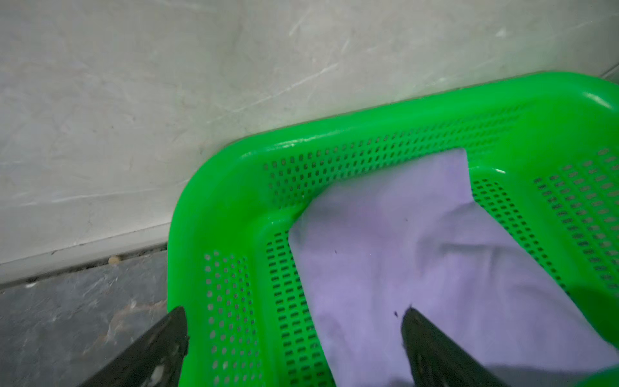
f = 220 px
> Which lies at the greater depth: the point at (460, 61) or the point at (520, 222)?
The point at (520, 222)
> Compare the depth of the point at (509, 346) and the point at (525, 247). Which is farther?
The point at (525, 247)
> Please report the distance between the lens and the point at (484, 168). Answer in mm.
248mm
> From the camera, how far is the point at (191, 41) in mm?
93mm
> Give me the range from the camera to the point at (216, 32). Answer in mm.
93mm
